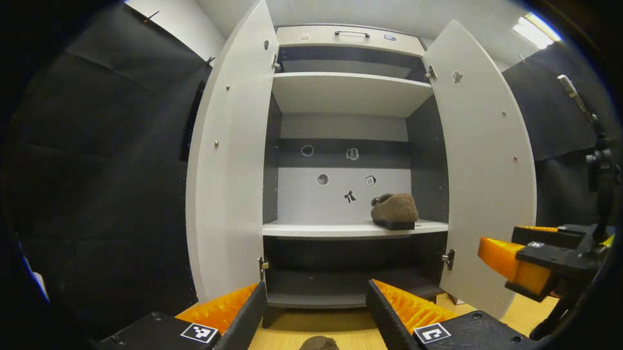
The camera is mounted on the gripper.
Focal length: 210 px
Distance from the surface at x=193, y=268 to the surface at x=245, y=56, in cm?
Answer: 37.4 cm
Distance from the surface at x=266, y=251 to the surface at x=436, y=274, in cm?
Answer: 45.8 cm
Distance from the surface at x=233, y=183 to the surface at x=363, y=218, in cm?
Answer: 55.2 cm
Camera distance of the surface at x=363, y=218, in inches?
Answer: 28.4 in
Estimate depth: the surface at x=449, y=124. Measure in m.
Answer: 0.414 m
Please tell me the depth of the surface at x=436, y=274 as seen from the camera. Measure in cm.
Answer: 41.5 cm
